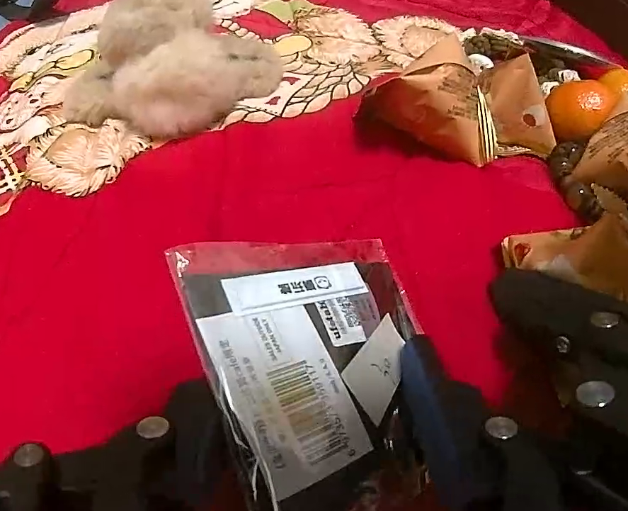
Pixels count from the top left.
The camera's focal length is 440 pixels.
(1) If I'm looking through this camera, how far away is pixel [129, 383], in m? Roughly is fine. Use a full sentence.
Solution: From the viewpoint of this photo, pixel [129, 383] is 0.11 metres away.
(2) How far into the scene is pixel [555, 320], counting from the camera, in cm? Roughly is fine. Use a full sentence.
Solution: The range from the camera to pixel [555, 320] is 9 centimetres.
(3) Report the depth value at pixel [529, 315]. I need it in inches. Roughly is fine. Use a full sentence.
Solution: In camera coordinates, pixel [529, 315] has a depth of 4 inches.
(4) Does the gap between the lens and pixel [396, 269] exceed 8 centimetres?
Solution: yes
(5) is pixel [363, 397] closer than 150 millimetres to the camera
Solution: yes
